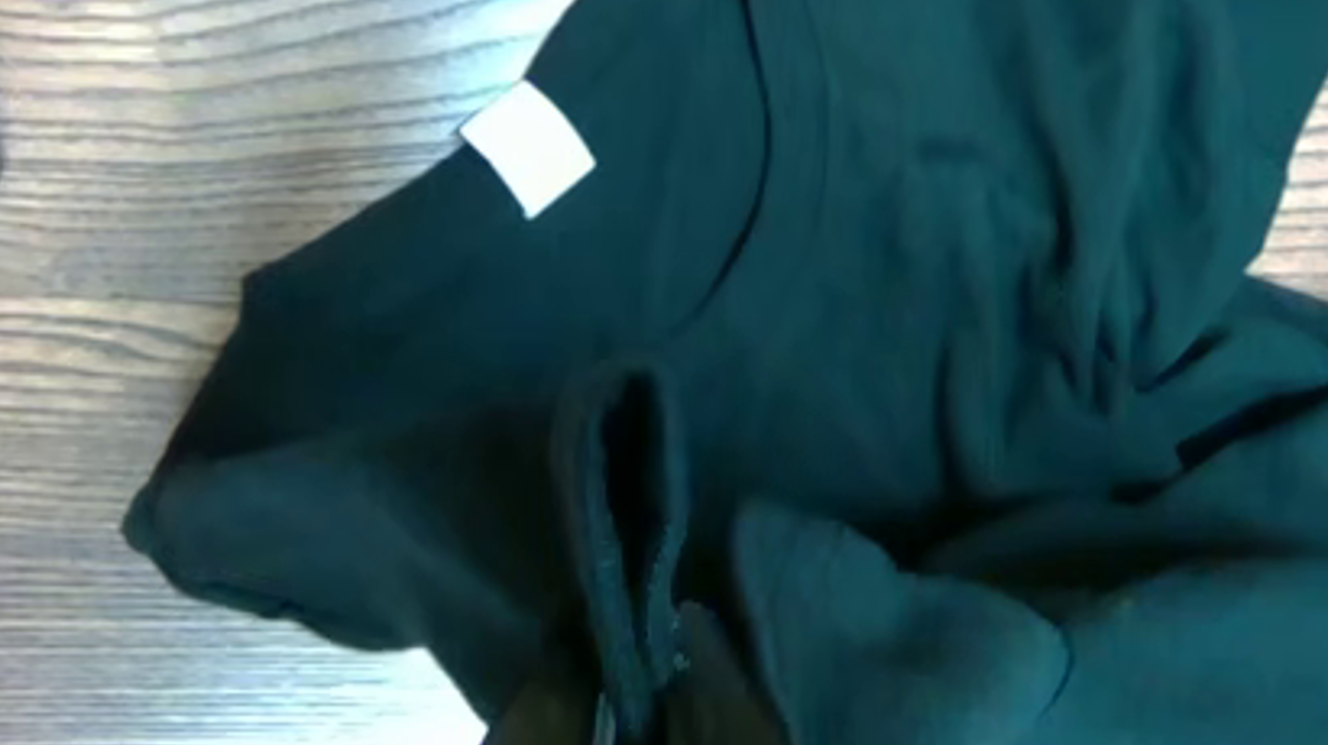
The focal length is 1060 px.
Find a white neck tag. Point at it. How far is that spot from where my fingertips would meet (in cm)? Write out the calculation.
Where the fingertips would meet: pixel (634, 644), depth ≈ 9.5 cm
White neck tag: pixel (529, 150), depth ≈ 31.7 cm
Forward = object depth - fingertip depth = 31.7 - 9.5 = 22.2 cm
Right of the fingertips ≈ -3.4 cm
Down from the fingertips ≈ -7.0 cm
Straight-line distance = √(forward² + right² + down²) = √(22.2² + (-3.4)² + (-7.0)²) = 23.5 cm
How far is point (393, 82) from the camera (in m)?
0.32
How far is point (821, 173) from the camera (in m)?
0.33
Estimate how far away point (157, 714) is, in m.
0.32
